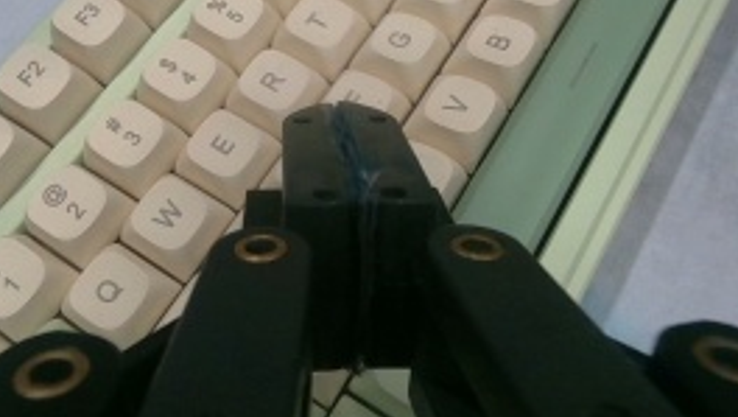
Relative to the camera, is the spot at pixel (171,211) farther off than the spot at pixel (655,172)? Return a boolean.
False
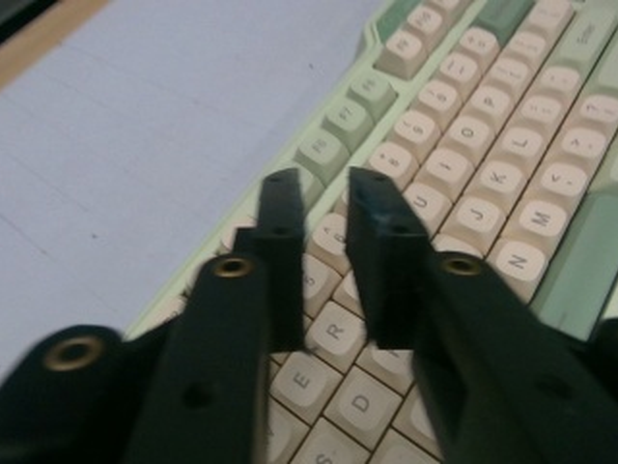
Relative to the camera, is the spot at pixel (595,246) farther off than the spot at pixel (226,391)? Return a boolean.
True
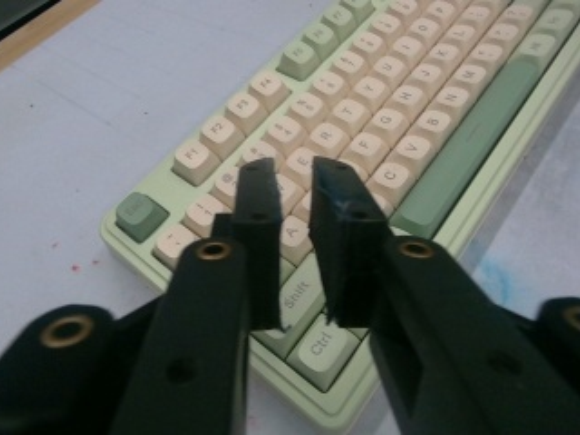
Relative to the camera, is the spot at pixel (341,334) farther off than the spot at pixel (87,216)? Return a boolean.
False
